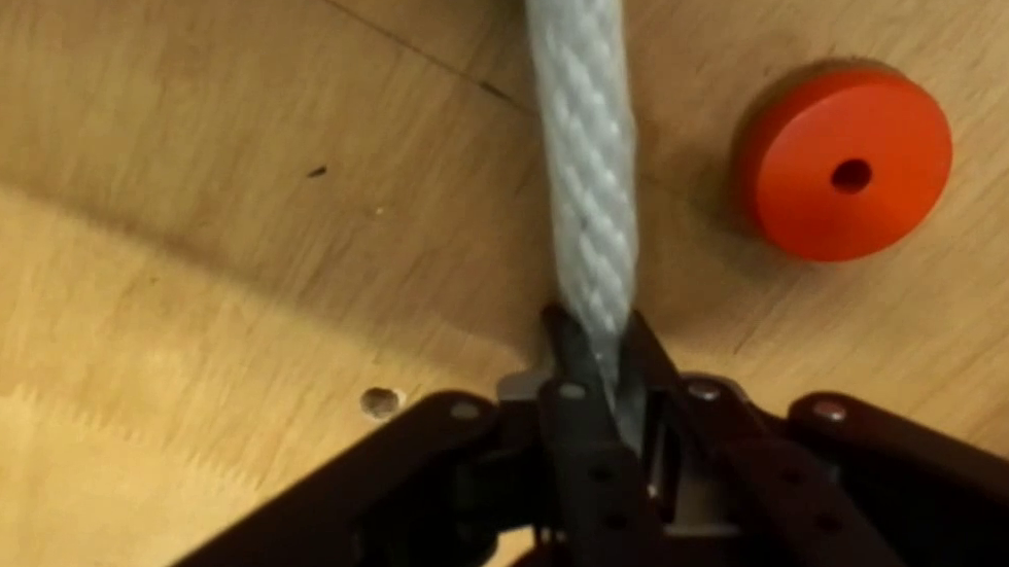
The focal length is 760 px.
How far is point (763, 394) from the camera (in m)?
0.183
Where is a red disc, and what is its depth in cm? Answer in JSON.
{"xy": [848, 144], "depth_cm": 14.1}
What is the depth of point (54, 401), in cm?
18.8
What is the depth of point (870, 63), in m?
0.144
